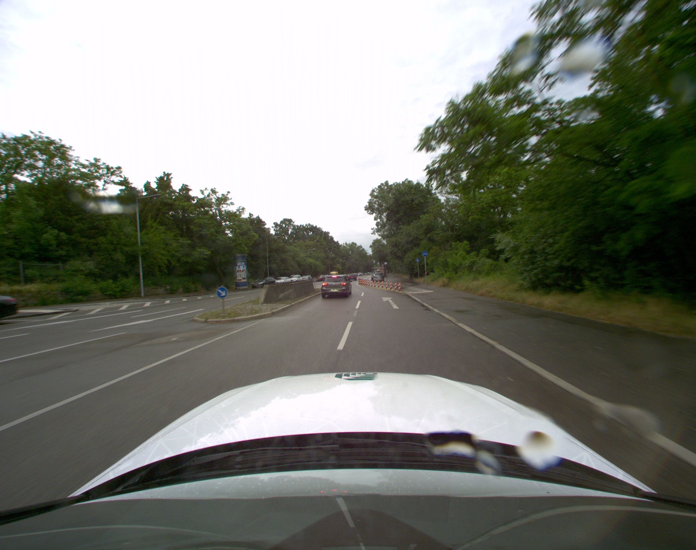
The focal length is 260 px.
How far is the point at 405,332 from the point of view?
682 centimetres

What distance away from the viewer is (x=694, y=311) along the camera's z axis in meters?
5.66

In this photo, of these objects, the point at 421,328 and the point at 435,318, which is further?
the point at 435,318

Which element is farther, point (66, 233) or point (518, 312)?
point (66, 233)

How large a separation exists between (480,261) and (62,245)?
30.2 m

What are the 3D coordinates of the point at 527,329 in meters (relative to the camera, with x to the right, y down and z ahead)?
(4.26, 1.34, 6.35)

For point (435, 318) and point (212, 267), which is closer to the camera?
point (435, 318)

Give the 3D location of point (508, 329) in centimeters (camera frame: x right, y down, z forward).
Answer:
(380, 136, 635)

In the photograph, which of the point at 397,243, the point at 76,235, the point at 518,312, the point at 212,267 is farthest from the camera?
the point at 397,243

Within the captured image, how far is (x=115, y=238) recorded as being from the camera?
20.9 metres

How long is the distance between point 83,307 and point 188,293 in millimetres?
11247

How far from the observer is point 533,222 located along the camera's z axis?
10.2 meters

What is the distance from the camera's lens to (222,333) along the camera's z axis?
23.1 ft

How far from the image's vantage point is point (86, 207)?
22.1m

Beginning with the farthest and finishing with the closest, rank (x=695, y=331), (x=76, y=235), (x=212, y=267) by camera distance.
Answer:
(x=212, y=267)
(x=76, y=235)
(x=695, y=331)

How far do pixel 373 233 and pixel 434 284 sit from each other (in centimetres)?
3854

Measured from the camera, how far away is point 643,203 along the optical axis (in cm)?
477

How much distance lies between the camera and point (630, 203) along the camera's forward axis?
5.26m

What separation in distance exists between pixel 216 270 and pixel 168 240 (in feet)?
26.3

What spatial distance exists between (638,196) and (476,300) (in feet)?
25.5

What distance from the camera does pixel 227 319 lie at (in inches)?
352

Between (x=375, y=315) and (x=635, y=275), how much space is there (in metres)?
7.48

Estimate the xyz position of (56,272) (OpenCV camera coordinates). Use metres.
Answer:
(-20.26, -0.05, 17.81)
